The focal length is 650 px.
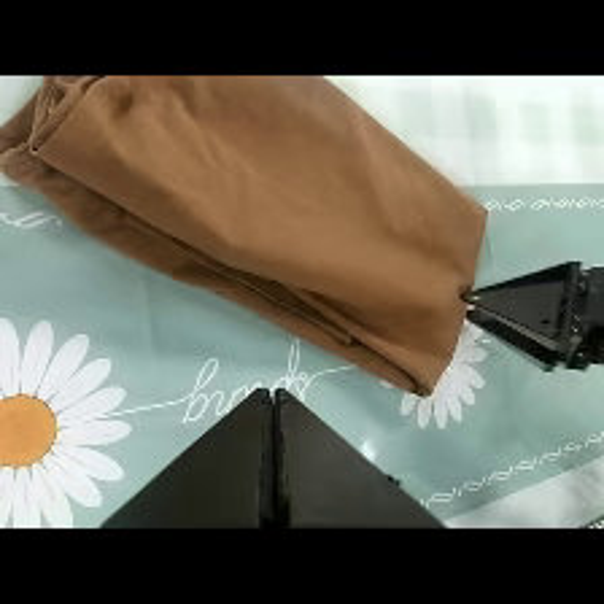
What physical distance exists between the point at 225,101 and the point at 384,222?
150mm

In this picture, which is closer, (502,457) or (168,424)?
(168,424)

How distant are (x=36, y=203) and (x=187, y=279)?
0.322ft

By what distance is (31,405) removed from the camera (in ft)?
1.147

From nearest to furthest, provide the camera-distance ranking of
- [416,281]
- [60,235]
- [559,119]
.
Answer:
1. [60,235]
2. [416,281]
3. [559,119]

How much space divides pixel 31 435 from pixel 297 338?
0.599 ft

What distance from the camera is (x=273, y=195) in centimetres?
43.9

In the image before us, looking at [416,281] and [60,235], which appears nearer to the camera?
[60,235]

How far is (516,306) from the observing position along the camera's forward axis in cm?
44.8

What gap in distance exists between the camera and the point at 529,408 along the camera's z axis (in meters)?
0.568

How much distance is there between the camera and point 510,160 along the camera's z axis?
23.27 inches

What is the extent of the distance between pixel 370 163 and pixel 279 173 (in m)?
0.085

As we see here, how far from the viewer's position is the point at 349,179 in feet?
1.582

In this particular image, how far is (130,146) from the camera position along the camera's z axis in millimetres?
373

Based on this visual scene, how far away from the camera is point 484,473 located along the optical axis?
0.530m

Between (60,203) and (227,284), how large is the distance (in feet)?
0.372

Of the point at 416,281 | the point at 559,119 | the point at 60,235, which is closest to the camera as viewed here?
the point at 60,235

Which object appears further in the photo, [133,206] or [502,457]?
[502,457]

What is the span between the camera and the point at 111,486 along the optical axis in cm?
36.9

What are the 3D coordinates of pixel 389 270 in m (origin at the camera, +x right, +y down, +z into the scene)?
(0.080, -0.031, 0.478)

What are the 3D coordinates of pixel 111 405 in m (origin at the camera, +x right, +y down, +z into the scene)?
(-0.098, 0.054, 0.373)

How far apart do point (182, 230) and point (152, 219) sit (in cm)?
1.9

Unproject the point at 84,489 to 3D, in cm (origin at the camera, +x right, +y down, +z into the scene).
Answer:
(-10.9, 9.9, 36.1)
